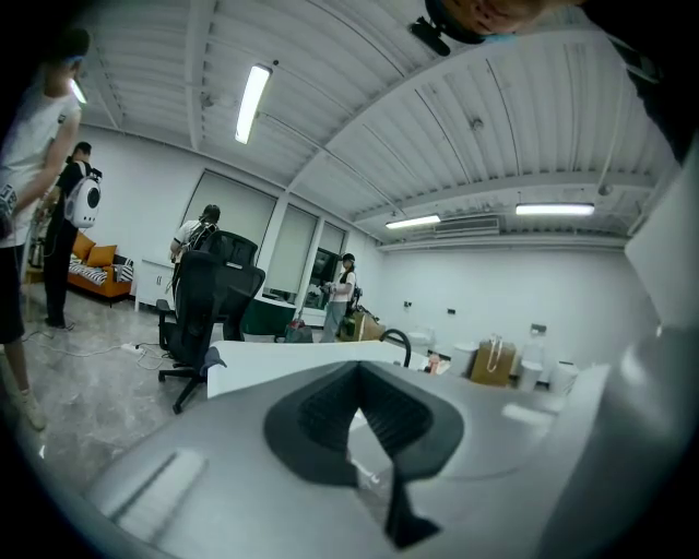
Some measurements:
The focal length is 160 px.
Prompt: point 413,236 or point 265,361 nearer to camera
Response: Point 265,361.

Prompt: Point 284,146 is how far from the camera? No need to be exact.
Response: 1.9 m.

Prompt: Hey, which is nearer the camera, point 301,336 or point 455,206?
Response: Point 301,336.

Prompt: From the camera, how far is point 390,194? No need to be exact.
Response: 2.7 m.

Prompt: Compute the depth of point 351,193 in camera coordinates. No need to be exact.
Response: 2.9 m.

